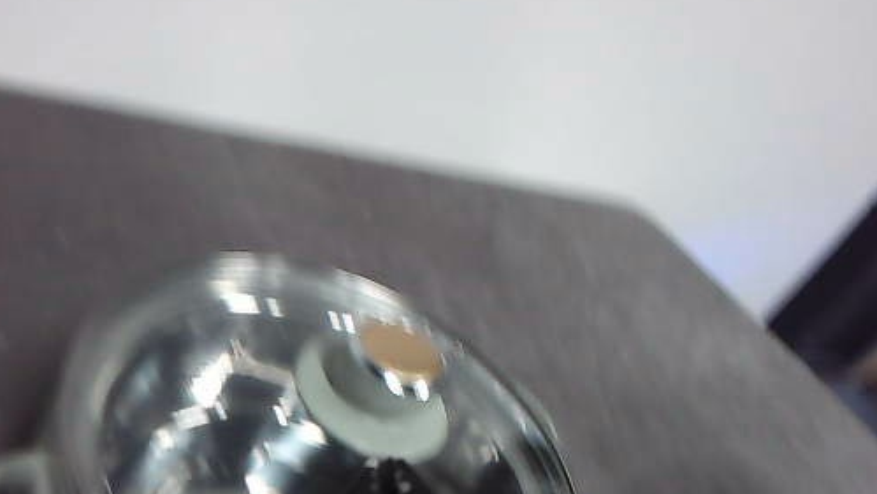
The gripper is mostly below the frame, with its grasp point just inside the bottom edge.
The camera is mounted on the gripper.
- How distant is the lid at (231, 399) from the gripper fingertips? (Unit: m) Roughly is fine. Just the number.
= 0.29
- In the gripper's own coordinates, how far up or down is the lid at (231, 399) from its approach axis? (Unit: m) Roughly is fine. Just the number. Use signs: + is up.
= -0.11
